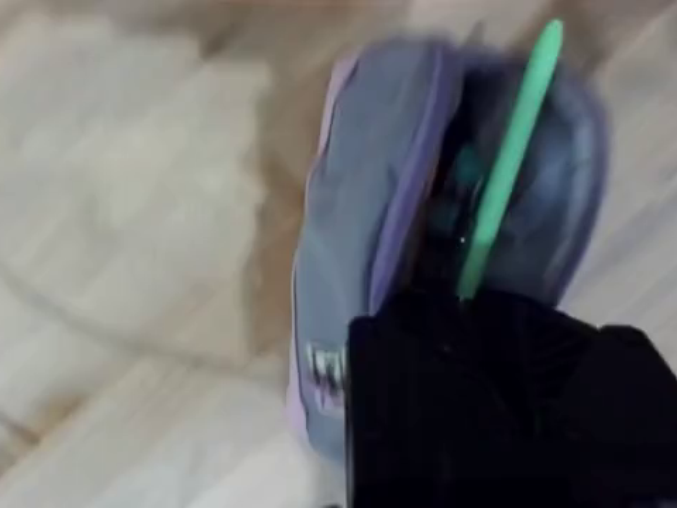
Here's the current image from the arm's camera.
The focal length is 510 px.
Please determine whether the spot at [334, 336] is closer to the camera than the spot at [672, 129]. yes
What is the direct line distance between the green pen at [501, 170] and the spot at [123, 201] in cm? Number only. 17.3
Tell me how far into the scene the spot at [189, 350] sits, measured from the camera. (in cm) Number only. 27.6
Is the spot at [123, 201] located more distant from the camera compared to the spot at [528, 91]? yes
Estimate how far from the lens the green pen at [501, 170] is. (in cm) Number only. 19.7
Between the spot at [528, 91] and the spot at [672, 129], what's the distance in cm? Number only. 16.5
